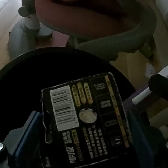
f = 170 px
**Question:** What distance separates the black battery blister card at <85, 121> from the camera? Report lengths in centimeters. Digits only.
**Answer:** 11.0

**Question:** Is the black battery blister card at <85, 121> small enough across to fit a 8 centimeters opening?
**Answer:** Yep.

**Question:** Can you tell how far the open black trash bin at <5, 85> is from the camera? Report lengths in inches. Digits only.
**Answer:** 9.4

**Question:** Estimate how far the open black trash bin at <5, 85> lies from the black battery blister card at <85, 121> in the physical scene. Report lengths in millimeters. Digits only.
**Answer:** 177

